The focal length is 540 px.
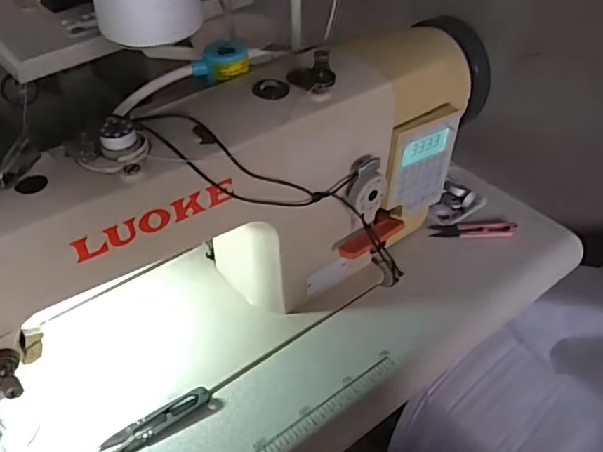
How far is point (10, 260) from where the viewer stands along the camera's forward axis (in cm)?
34.1

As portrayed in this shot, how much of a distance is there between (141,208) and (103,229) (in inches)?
1.18

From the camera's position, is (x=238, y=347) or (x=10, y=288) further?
(x=238, y=347)

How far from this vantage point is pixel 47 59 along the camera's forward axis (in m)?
1.03

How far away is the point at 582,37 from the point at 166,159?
77.7cm

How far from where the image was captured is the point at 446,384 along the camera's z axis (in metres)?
0.71

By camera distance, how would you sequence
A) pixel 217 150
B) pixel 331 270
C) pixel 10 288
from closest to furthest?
pixel 10 288, pixel 217 150, pixel 331 270

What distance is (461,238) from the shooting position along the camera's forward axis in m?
0.65

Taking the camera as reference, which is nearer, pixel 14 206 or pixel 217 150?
pixel 14 206

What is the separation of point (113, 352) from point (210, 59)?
0.30m

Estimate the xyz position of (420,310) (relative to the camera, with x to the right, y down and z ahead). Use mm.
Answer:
(126, 92, 573)

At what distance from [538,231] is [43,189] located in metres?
0.56

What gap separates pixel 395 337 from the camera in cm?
54.6

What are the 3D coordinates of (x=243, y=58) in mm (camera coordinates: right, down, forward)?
(-52, -147, 503)

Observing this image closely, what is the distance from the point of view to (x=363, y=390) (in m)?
0.50

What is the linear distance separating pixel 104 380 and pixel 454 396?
0.45m

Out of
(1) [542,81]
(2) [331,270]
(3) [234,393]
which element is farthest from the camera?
(1) [542,81]

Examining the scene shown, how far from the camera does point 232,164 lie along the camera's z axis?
16.36 inches

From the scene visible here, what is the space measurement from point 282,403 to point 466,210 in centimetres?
36.1

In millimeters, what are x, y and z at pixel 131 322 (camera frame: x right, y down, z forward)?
(-181, 104, 563)

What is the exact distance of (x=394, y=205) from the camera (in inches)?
22.48

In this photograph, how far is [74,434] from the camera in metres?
0.46
